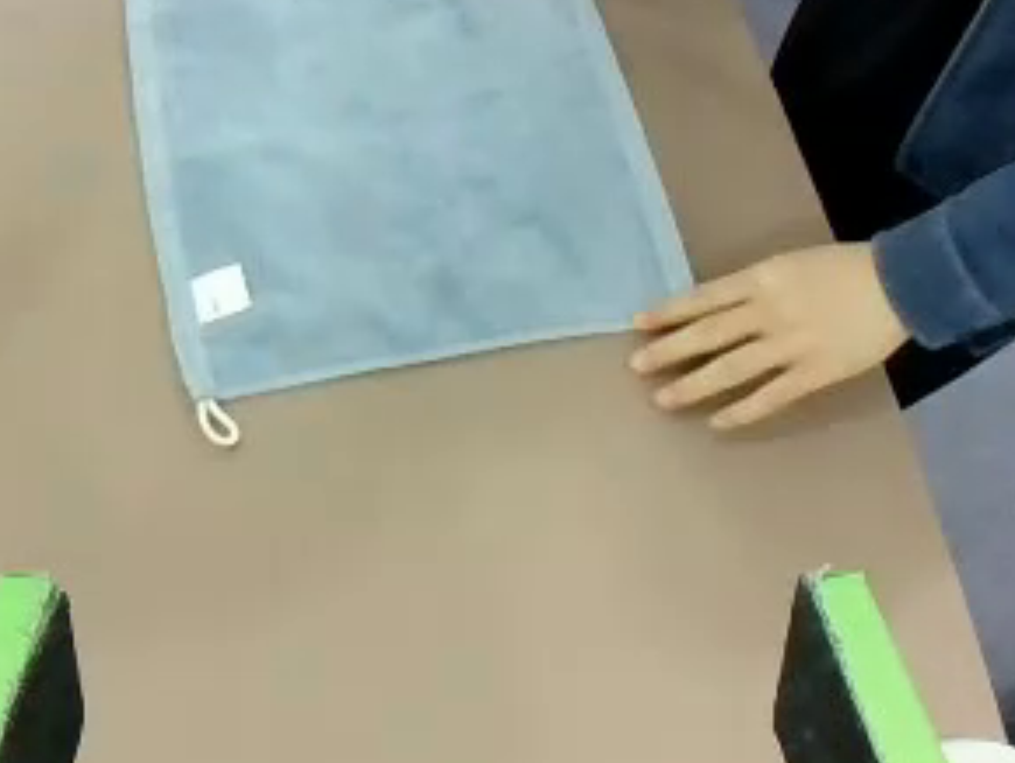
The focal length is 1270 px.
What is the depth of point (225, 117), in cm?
85.9
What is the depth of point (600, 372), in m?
0.806
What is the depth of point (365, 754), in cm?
69.0
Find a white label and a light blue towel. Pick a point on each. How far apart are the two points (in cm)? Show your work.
White label: at (222, 292), depth ≈ 80.3 cm
Light blue towel: at (393, 141), depth ≈ 86.2 cm
Difference in the image plane ≈ 14.9 cm
Depth difference = 86.2 − 80.3 = 5.9 cm
Total distance = √(difference in the image plane² + depth difference²) = √(14.9² + 5.9²) = 16.0 cm
